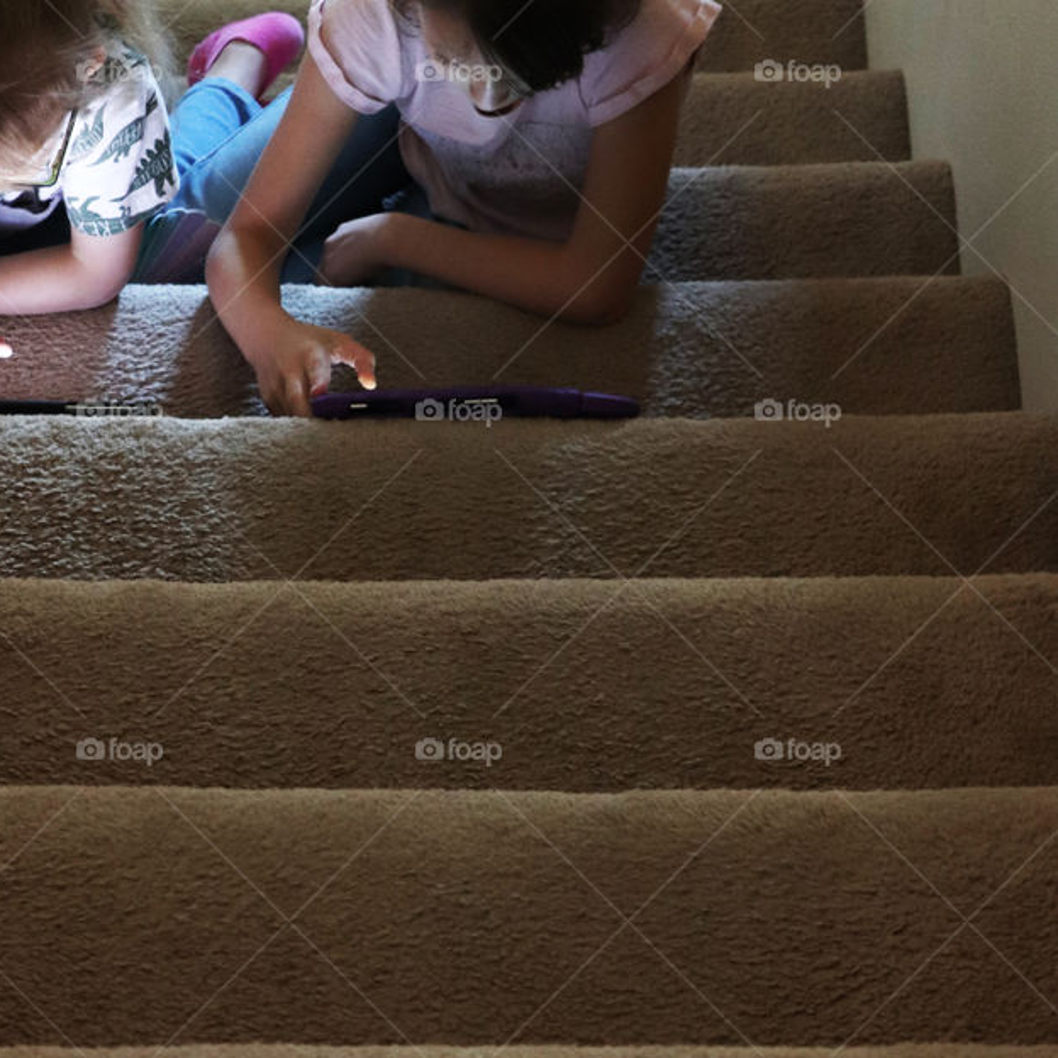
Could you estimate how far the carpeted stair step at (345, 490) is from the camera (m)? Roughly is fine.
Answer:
2.1m
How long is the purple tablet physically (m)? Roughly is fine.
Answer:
0.2m
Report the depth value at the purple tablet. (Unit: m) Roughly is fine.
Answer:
2.2m
